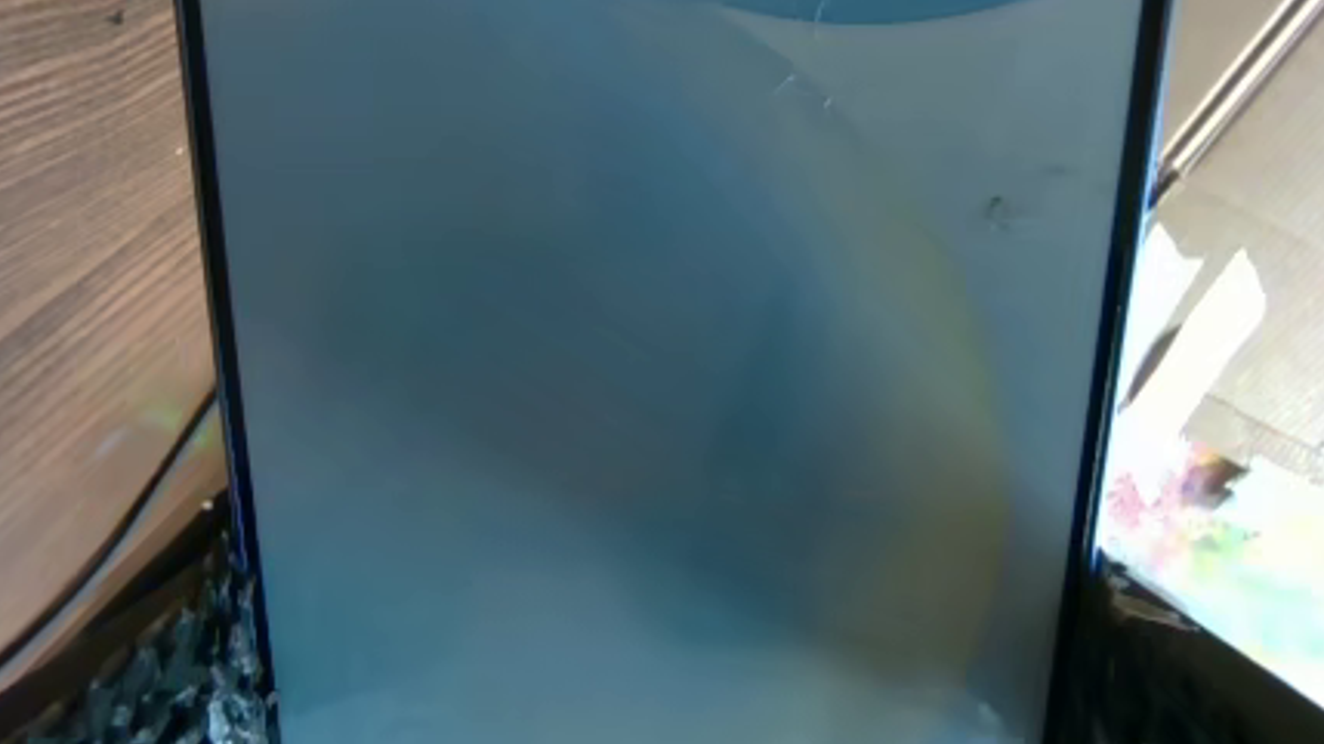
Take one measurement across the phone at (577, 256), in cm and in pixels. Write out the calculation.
Actual size ≈ 7.6 cm
Endpoints: (208, 256), (1131, 256)
Size in pixels = 1131 - 208 = 923 px
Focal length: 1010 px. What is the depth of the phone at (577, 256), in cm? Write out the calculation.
Distance = focal length * actual size / size in pixels = 1010 * 7.6 / 923 = 8.3 cm
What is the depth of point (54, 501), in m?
0.33
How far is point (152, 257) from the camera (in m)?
0.31
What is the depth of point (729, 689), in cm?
9.5
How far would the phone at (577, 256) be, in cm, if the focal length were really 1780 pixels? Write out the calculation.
Distance = focal length * actual size / size in pixels = 1780 * 7.6 / 923 = 14.7 cm
